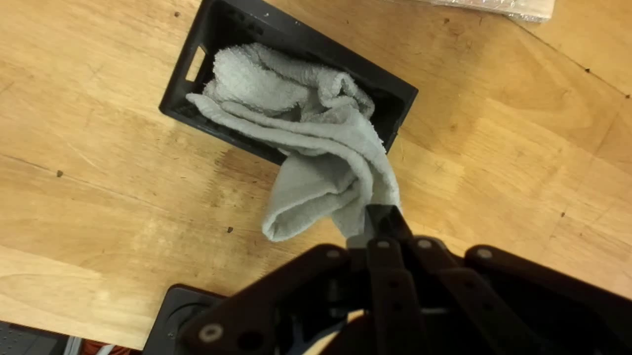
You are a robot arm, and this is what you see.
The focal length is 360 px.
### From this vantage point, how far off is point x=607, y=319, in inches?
Depth: 3.6 inches.

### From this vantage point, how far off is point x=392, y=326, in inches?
Depth: 3.2 inches.

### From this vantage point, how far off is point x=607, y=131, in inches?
Depth: 16.8 inches.

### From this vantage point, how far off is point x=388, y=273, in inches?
Depth: 4.0 inches.

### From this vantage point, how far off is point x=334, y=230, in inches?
Depth: 14.9 inches.

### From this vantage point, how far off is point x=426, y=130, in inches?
Depth: 14.9 inches.

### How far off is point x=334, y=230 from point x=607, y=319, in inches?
That's roughly 11.6 inches.

